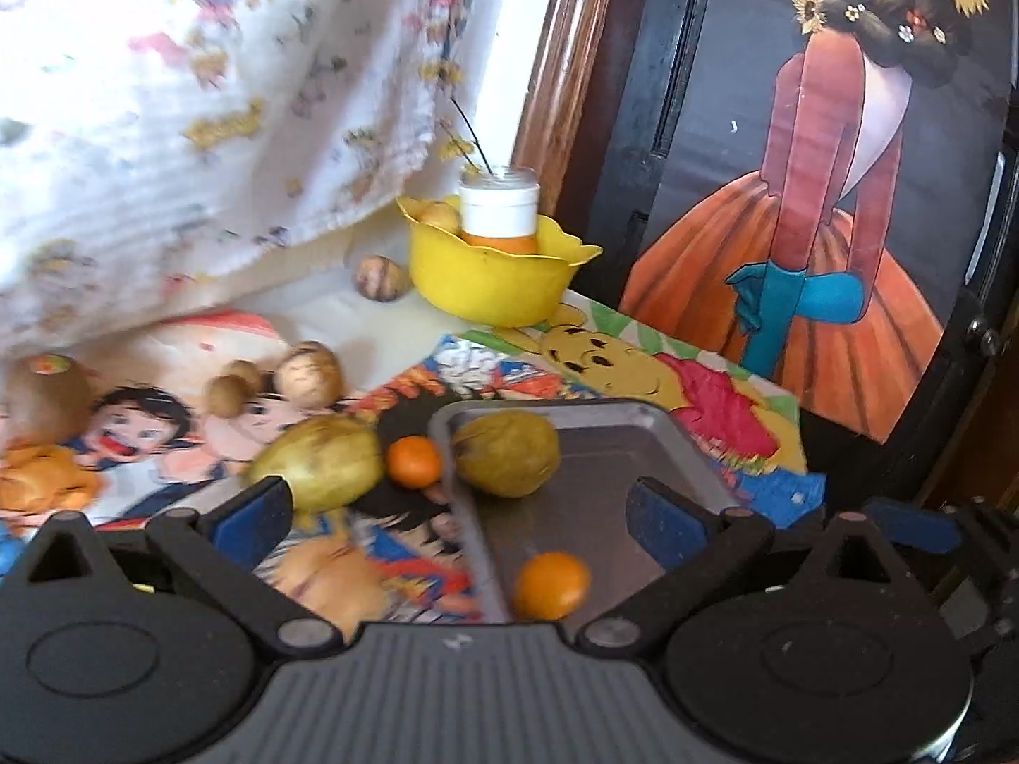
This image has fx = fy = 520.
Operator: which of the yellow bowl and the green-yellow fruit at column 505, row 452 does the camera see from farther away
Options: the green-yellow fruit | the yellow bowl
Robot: the yellow bowl
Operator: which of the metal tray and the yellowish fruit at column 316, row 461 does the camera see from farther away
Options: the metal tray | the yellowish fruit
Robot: the metal tray
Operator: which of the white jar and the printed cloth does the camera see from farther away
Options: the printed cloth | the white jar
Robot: the white jar
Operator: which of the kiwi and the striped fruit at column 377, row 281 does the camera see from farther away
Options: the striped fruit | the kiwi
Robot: the striped fruit
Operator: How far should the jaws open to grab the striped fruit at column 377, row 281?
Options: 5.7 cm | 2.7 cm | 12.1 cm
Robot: 5.7 cm
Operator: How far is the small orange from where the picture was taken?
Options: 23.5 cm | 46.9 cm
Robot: 23.5 cm
